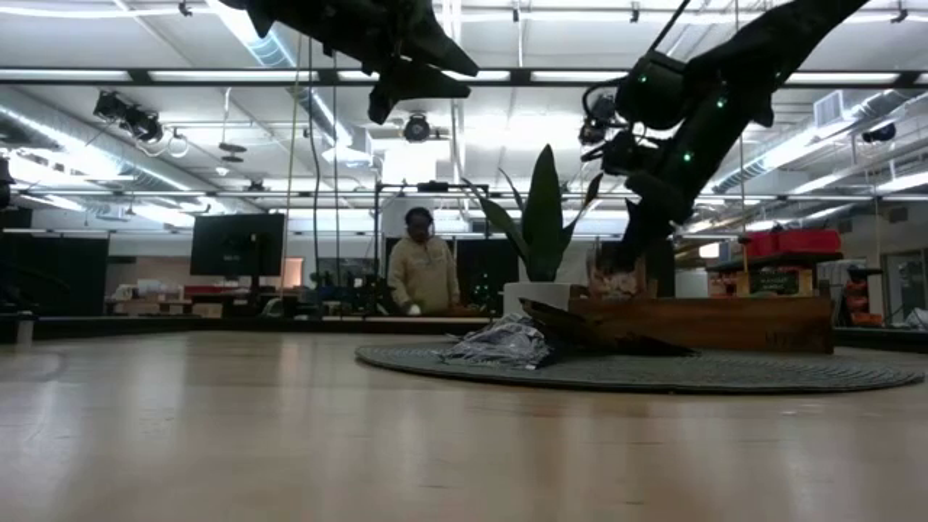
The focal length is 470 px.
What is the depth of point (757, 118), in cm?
48.2
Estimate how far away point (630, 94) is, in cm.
52.4
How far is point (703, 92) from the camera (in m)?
0.490
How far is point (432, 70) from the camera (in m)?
0.484
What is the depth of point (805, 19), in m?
0.446
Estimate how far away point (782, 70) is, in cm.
46.6
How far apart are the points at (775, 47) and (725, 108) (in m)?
0.065
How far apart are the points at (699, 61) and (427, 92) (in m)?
0.277
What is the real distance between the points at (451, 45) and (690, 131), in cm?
25.8
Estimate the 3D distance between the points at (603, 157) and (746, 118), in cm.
14.1
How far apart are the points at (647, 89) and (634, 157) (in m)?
0.078
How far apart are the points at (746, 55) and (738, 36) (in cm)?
2.1
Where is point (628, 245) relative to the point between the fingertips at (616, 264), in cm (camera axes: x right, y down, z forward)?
0.8, -2.1, -1.6
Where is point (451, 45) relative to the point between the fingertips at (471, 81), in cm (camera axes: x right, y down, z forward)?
-1.9, -2.5, -2.5
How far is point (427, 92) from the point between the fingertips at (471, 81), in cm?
4.6
